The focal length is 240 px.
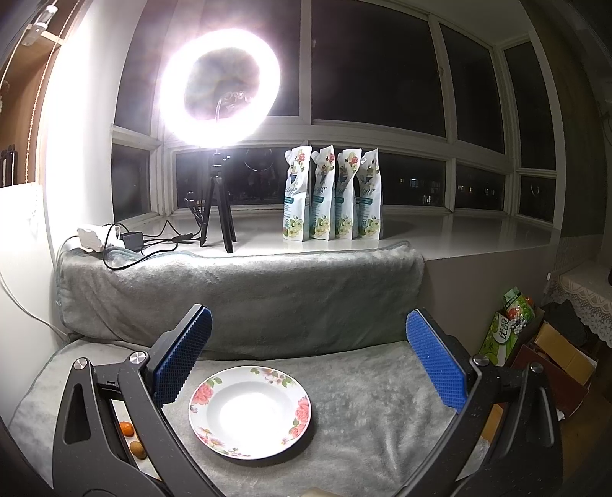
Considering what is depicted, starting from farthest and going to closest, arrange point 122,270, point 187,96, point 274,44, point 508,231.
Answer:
point 274,44, point 508,231, point 187,96, point 122,270

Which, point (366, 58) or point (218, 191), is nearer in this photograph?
point (218, 191)

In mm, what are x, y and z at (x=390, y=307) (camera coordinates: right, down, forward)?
(164, 130, 432)

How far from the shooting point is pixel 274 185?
116.4cm

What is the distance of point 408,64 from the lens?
104.5 cm

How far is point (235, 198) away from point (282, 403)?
1.028 meters

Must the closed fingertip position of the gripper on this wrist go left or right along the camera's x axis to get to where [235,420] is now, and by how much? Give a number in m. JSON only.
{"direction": "left", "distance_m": 0.108}

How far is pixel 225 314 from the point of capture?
38.1 centimetres

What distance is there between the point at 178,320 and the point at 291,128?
38.75 inches

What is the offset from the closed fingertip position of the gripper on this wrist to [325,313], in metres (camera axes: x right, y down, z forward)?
(0.032, 0.096, 0.289)

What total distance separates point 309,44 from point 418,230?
110.1 centimetres

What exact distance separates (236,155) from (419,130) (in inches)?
40.84

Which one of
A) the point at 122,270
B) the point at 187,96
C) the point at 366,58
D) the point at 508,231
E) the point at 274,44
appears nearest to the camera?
the point at 122,270

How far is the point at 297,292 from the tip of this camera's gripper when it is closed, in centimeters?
27.7

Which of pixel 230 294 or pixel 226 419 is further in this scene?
pixel 230 294

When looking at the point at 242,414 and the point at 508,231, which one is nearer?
the point at 242,414

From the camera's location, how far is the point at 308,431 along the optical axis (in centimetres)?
25.4

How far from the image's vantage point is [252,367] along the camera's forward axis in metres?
0.353

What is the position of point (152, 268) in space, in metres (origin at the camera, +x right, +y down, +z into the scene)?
(-0.282, 0.050, 0.360)

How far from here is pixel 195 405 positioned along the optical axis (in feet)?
0.850

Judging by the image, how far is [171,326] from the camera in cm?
36.9

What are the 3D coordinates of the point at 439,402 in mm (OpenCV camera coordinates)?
(215, 262, 271)

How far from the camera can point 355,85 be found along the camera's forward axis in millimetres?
1054

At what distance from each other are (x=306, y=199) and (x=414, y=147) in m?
0.955

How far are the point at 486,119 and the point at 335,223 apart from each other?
159.9 centimetres

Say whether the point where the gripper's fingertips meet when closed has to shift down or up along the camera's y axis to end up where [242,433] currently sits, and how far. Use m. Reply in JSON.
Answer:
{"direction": "down", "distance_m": 0.235}

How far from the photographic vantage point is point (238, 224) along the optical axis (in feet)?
2.656
